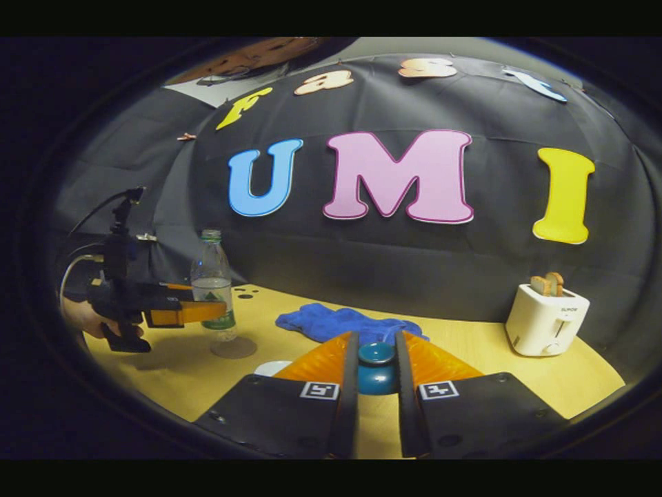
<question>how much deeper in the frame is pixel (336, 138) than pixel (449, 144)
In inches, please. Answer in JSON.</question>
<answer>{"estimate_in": 5.2}</answer>
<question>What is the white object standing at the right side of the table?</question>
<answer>A toaster</answer>
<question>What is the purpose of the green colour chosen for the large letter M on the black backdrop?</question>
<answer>The large letter M is pink rather than green.</answer>
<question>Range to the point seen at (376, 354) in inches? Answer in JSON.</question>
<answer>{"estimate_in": 4.2}</answer>
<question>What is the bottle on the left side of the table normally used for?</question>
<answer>Holding drinks</answer>
